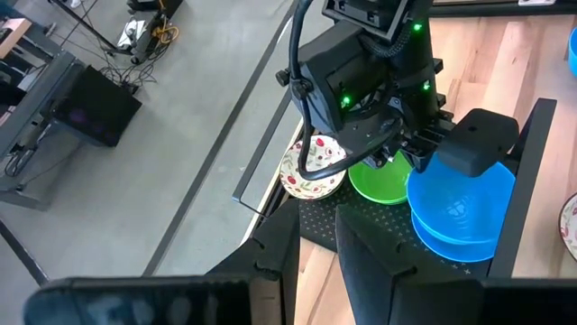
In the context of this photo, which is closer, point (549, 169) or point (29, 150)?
point (549, 169)

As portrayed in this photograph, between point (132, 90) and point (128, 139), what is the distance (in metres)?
0.56

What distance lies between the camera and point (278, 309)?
6.0 cm

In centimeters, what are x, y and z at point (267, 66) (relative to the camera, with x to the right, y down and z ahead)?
(-16.8, -70.5, 208.0)

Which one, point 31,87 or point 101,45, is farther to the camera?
point 101,45

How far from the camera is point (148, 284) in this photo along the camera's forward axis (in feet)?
0.12

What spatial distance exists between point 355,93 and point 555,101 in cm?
22.8

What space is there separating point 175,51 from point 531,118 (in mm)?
2958

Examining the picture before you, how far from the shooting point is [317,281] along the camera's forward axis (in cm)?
46.7

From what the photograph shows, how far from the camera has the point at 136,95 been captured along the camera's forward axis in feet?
8.77

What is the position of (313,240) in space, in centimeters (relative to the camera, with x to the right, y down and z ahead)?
(3.8, 12.7, 49.5)

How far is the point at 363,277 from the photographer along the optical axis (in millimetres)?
76

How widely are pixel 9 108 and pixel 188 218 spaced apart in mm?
1817

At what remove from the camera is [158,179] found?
205.0 centimetres

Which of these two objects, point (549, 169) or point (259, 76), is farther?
point (259, 76)

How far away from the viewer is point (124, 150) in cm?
238.3

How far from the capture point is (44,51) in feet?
7.42

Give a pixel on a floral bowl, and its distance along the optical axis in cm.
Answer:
[290, 173], 52.7 cm
